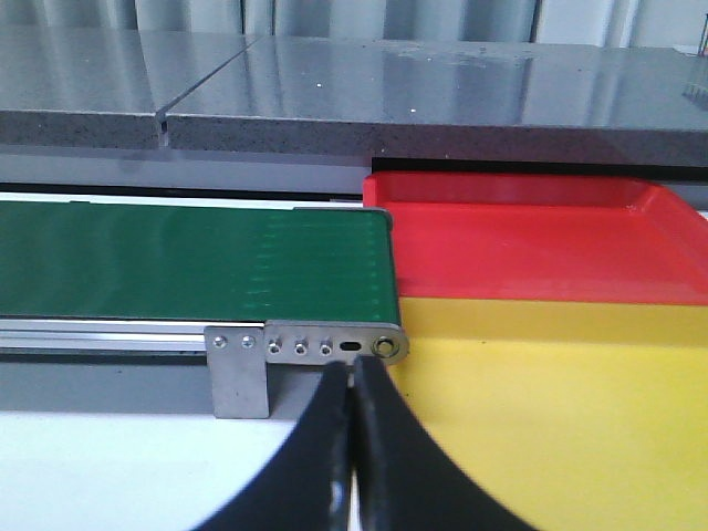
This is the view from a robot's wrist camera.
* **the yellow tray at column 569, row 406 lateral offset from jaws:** right by 13 cm
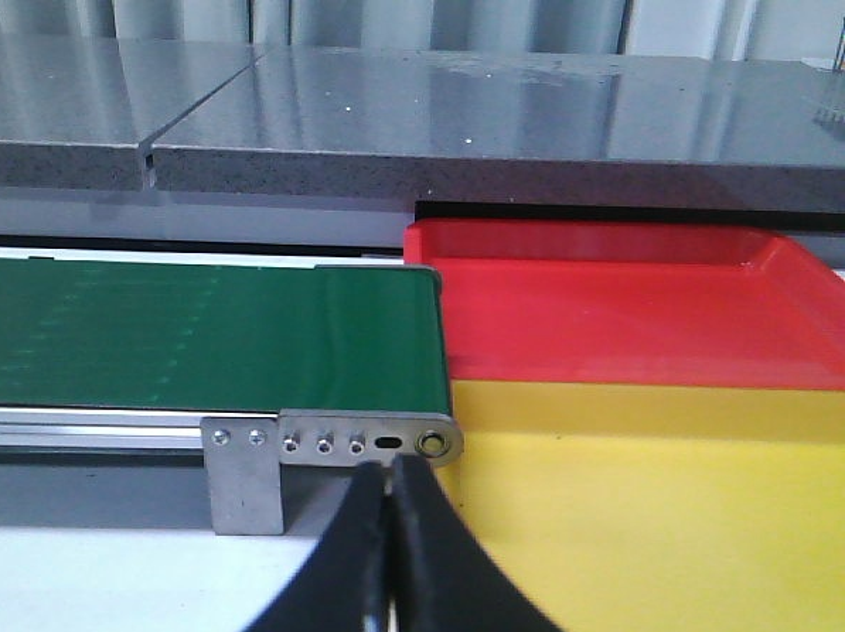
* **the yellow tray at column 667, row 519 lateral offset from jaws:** right by 13 cm
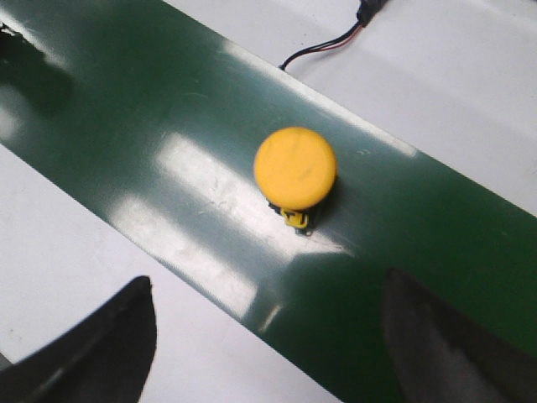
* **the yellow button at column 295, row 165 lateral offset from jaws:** right by 1 cm
